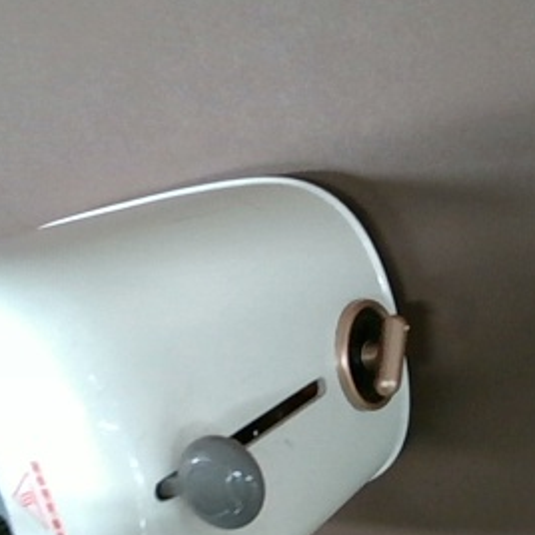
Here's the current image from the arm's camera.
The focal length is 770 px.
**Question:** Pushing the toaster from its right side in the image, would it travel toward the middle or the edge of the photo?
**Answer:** the edge

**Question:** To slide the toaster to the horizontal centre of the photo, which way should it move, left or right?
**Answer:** right

